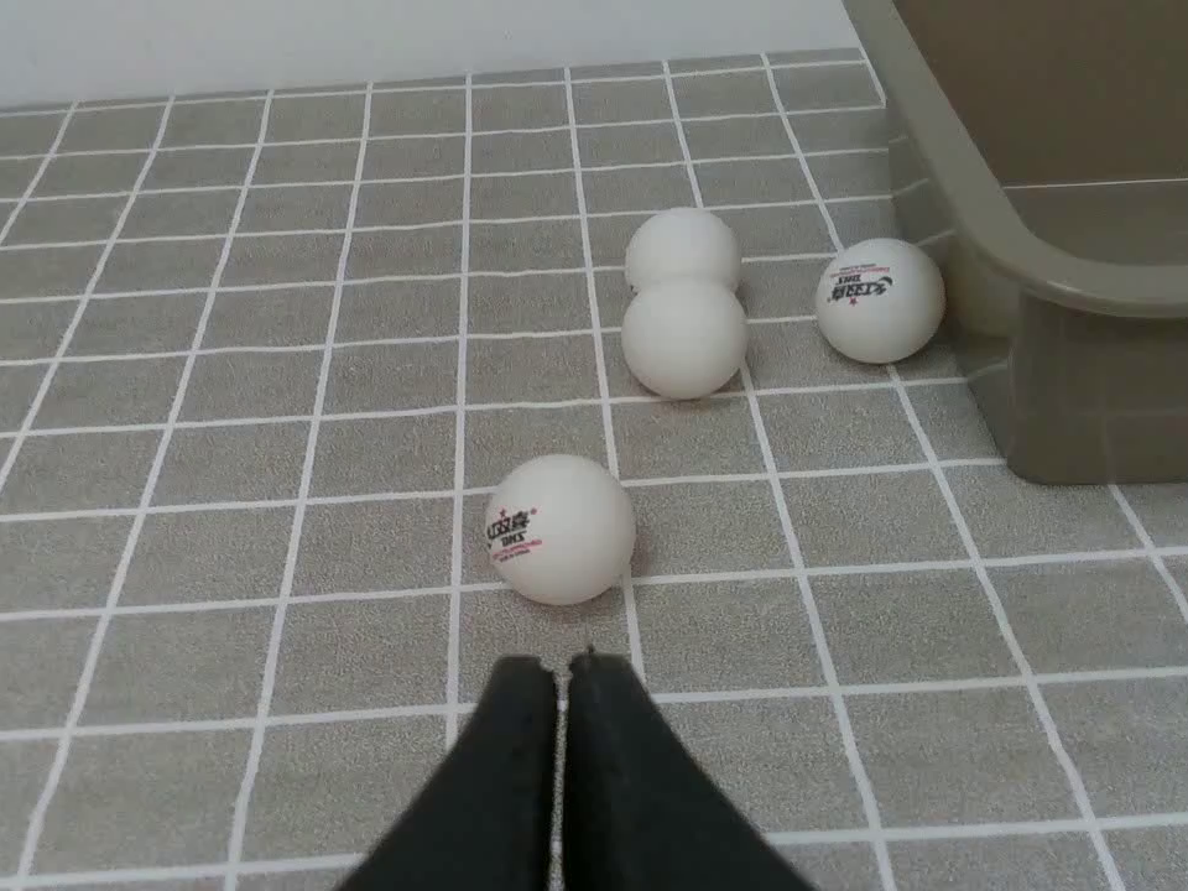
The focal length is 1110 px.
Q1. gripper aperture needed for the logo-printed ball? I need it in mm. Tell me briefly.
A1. For the logo-printed ball, the width is 39 millimetres.

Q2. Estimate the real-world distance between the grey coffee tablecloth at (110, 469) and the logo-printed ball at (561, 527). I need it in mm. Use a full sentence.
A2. A string stretched from the grey coffee tablecloth to the logo-printed ball would measure 149 millimetres.

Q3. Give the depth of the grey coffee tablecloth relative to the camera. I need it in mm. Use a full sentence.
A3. The picture puts the grey coffee tablecloth at a depth of 340 millimetres.

